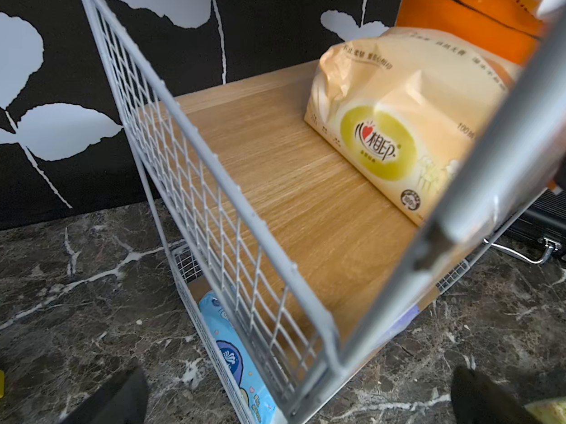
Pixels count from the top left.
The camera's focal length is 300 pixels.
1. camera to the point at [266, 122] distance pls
approx. 20 centimeters
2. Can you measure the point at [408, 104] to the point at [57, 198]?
approx. 49 centimeters
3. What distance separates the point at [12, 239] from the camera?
approx. 41 centimeters
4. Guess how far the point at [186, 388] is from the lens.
approx. 33 centimeters
